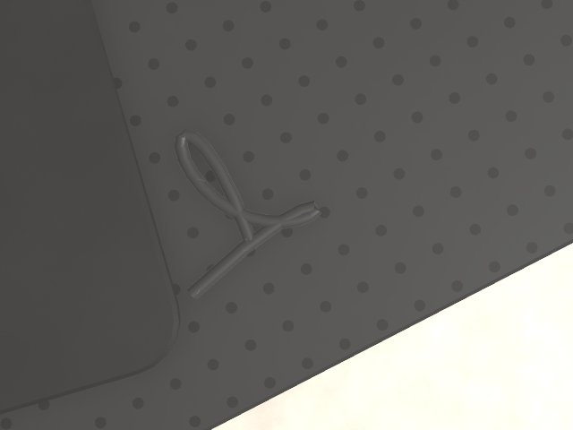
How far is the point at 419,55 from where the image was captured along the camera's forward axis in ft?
1.205

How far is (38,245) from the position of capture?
356 millimetres

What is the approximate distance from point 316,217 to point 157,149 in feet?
0.266

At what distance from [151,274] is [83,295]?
32 millimetres

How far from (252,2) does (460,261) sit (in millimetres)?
156

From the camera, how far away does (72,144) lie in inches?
14.04

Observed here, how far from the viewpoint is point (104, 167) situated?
0.357 m

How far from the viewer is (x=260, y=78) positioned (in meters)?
0.367

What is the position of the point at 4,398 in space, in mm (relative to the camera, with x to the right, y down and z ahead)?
(-128, 83, 355)

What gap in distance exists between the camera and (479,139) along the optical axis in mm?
367

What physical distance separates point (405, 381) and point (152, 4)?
92.6cm

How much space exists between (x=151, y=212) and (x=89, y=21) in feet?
0.300

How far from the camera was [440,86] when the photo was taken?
367 mm

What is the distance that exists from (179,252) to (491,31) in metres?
0.179

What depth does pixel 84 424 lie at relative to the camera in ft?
1.198

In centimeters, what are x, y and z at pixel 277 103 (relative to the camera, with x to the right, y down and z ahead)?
(-0.4, -5.2, 36.7)

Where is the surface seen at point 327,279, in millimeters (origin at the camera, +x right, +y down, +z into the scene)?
(19, 30, 366)

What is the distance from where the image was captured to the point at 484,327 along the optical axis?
119.0cm
